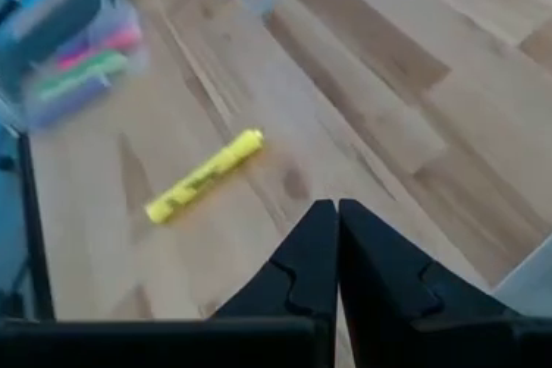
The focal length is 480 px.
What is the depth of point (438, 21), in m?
0.401
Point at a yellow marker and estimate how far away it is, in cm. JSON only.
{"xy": [245, 145], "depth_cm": 41.2}
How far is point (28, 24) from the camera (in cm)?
61.1
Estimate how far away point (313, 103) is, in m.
0.418
